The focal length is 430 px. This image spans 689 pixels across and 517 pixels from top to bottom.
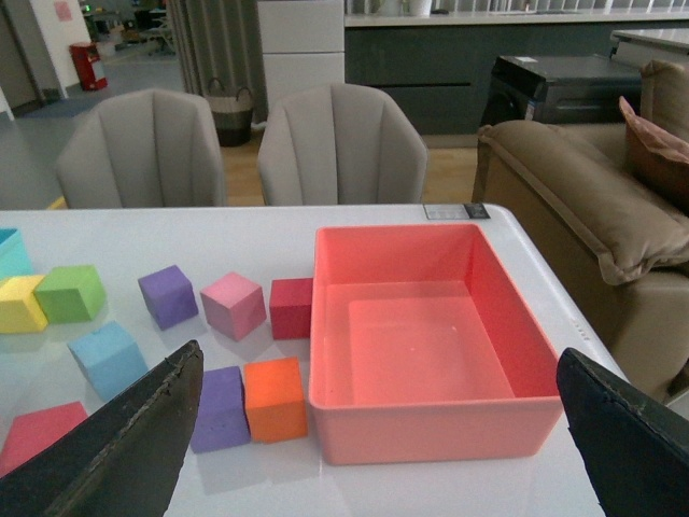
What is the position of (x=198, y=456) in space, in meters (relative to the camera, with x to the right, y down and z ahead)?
(-0.149, 0.196, 0.433)

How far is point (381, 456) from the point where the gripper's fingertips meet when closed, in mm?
357

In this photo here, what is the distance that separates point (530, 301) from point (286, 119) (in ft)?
2.436

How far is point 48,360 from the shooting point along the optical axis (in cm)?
54.8

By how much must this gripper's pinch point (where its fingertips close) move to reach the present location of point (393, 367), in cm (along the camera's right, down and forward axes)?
(5.2, 10.6, 42.7)

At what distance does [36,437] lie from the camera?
1.285ft

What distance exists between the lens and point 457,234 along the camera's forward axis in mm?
628

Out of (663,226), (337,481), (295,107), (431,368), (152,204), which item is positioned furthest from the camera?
(152,204)

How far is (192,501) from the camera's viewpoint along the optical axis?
39.7cm

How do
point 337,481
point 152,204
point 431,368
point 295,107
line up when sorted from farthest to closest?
point 152,204
point 295,107
point 431,368
point 337,481

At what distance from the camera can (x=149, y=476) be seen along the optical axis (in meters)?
0.077

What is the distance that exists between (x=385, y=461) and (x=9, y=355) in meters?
0.502

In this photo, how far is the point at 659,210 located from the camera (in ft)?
3.209

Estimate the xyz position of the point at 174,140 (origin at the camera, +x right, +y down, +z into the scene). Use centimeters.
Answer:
(-45.7, -33.0, 114.6)

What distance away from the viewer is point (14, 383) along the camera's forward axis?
0.514 meters

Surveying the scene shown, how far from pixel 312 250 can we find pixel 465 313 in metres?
0.294

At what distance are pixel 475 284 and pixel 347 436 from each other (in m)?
0.327

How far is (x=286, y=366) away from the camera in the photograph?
0.452 m

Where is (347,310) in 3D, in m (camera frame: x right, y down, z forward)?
(0.003, 0.068, 0.619)

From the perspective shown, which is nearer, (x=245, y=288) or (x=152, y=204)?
(x=245, y=288)

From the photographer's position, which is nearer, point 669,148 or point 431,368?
point 431,368

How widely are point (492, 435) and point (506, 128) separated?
141.4cm

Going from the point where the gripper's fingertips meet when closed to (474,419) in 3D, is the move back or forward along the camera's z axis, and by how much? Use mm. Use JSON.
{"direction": "forward", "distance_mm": 283}

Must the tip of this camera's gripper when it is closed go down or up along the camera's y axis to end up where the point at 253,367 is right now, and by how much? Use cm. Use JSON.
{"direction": "down", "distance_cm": 8.7}

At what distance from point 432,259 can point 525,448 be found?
0.303 meters

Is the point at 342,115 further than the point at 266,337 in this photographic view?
Yes

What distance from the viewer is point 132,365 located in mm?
492
